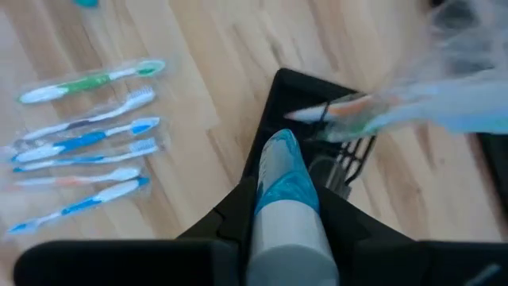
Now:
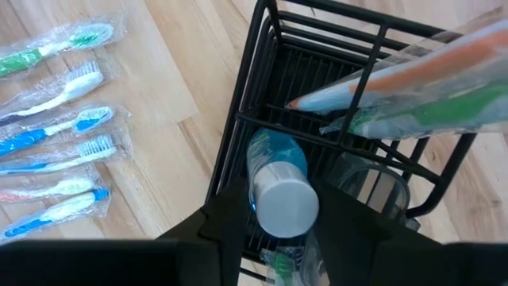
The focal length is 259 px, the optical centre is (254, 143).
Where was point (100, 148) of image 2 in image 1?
[146, 147]
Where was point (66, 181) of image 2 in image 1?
[117, 171]
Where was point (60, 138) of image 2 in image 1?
[117, 138]
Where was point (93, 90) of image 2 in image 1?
[145, 105]
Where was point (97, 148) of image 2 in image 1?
[144, 147]
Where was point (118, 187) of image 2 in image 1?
[156, 175]
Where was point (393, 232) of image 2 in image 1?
on the gripper
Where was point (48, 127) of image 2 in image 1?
[108, 130]
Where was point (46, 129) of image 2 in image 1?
[107, 131]
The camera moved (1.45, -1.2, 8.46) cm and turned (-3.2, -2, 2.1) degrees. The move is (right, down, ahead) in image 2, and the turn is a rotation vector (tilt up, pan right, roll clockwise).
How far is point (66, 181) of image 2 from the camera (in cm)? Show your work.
Same point in image 1: (117, 171)
Lens distortion: small
Corrected for the turn = (117, 171) rotated by (3.2, 2, -2.1) degrees = (130, 161)
Parallax in x = 130 - 66 = 64 px
Pixels from centre = 130 - 254 = -124 px
Depth = (focal length * move right - pixels from centre * move ahead) / parallax = (259 * 1.45 - (-124) * 8.46) / 64 = (375.55 - (-1049.04)) / 64 = 1424.59 / 64 = 22.3 cm
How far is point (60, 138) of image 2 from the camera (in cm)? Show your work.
Same point in image 1: (117, 138)
Lens distortion: small
Corrected for the turn = (117, 138) rotated by (3.2, 2, -2.1) degrees = (128, 129)
Parallax in x = 128 - 60 = 68 px
Pixels from centre = 128 - 254 = -126 px
Depth = (focal length * move right - pixels from centre * move ahead) / parallax = (259 * 1.45 - (-126) * 8.46) / 68 = (375.55 - (-1065.96)) / 68 = 1441.51 / 68 = 21.2 cm
